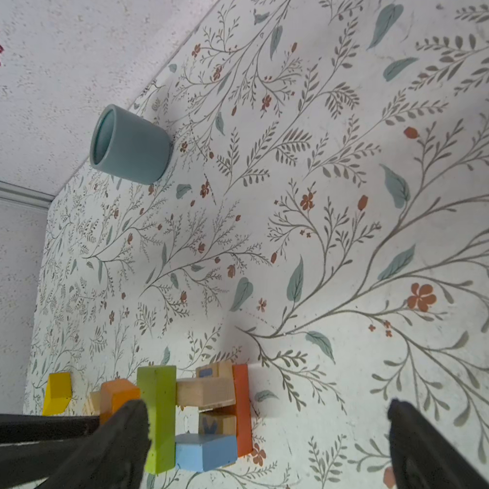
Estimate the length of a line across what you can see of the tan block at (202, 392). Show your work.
Real span ≈ 4.0 cm
Endpoints: (175, 392), (235, 392)
Span in pixels = 235 − 175 = 60 px
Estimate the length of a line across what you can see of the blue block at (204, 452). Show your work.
Real span ≈ 4.0 cm
Endpoints: (175, 452), (236, 452)
Span in pixels = 236 − 175 = 61 px
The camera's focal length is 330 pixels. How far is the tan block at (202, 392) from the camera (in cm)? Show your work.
Distance = focal length × real span / span in pixels = 330 × 4.0 / 60 = 22.0 cm
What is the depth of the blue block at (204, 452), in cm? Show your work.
Distance = focal length × real span / span in pixels = 330 × 4.0 / 61 = 21.6 cm
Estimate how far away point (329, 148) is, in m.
0.25
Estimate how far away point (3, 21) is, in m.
0.46
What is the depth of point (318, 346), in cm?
22.6
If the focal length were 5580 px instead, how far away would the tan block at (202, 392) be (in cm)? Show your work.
Distance = focal length × real span / span in pixels = 5580 × 4.0 / 60 = 372.0 cm
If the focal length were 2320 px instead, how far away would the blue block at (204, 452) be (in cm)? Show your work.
Distance = focal length × real span / span in pixels = 2320 × 4.0 / 61 = 152.1 cm
